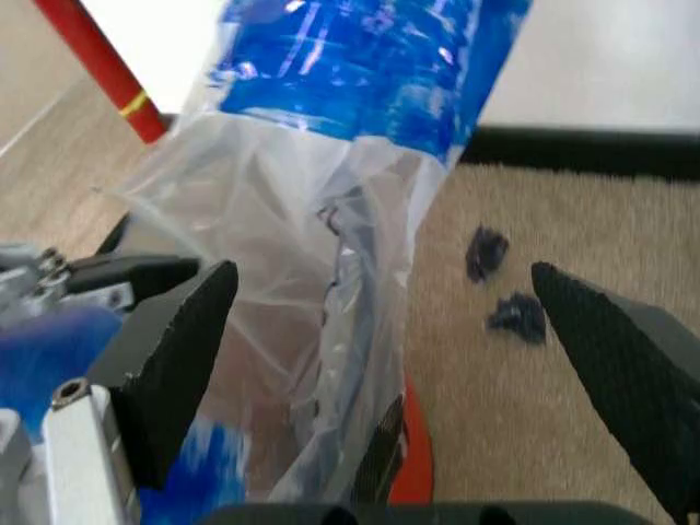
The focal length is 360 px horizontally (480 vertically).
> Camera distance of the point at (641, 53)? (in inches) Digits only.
12.9
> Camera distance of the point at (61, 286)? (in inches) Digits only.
6.6
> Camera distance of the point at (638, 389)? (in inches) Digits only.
3.1
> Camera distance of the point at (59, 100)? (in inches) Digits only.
55.5
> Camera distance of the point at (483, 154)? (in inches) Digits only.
19.0
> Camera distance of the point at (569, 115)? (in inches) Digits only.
15.7
